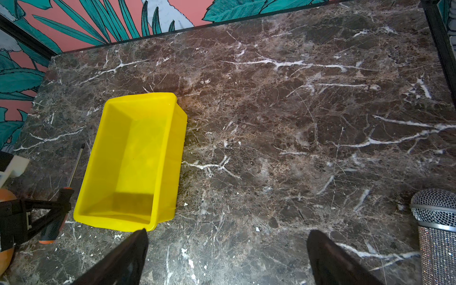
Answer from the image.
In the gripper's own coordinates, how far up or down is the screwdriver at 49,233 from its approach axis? 18.2 centimeters down
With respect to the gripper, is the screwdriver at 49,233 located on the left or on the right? left
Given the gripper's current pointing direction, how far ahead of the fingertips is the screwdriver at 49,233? 14.1 centimeters
